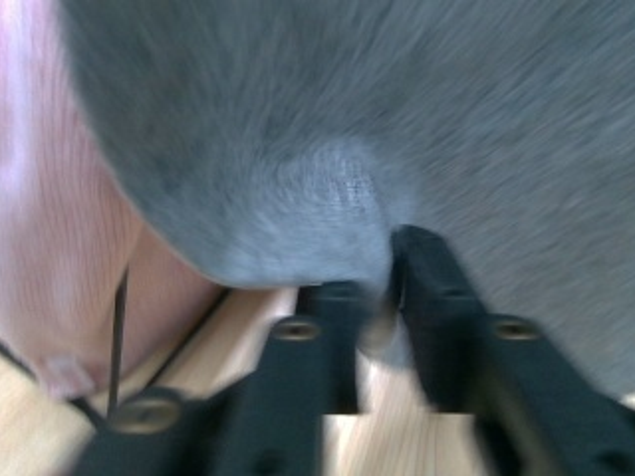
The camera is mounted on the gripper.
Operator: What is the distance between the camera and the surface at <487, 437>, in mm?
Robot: Estimated at 65 millimeters.
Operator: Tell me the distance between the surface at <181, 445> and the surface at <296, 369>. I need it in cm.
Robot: Estimated: 1.7 centimeters.
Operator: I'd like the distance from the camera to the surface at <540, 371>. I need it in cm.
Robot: Its depth is about 5.8 centimeters.
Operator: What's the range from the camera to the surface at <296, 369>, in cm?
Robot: It's about 6.2 centimeters away.
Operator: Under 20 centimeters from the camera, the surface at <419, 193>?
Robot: Yes.
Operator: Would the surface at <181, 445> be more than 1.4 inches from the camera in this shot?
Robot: Yes.
